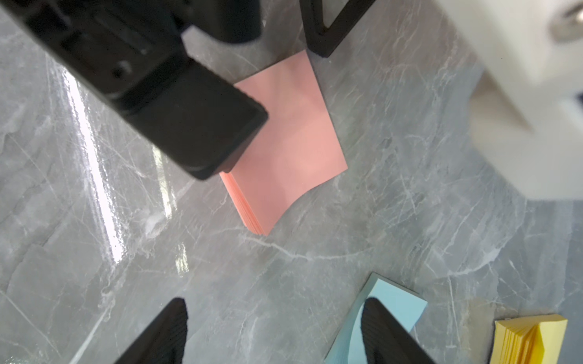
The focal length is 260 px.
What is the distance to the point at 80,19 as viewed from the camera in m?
0.06

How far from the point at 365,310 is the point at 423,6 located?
0.18 meters

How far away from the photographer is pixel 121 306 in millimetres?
169

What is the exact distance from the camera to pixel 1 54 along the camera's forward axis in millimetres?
122

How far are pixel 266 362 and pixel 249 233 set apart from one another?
0.10 meters

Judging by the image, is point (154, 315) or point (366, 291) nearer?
point (154, 315)

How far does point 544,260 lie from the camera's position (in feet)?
0.86

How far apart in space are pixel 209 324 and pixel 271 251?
64mm

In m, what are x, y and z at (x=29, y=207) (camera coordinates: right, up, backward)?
(-0.149, -0.013, -0.142)

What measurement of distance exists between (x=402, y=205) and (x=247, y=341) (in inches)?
5.81

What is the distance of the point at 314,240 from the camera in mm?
194

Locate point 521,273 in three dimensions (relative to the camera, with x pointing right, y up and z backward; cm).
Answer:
(20.6, -7.5, -25.7)

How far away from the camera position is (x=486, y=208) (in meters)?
0.23

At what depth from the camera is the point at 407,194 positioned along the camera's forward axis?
20.6 cm

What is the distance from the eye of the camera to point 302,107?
16.6 centimetres

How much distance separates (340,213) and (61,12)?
0.17m

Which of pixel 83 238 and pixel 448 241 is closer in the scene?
pixel 83 238

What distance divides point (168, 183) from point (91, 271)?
69 mm

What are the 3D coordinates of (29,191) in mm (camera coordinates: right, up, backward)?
(-147, -5, -140)

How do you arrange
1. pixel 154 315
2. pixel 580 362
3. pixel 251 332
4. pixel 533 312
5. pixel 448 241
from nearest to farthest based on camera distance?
pixel 154 315, pixel 251 332, pixel 448 241, pixel 533 312, pixel 580 362

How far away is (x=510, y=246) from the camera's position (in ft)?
0.81

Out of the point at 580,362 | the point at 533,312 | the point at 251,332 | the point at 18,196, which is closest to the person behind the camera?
the point at 18,196

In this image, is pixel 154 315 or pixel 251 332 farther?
pixel 251 332
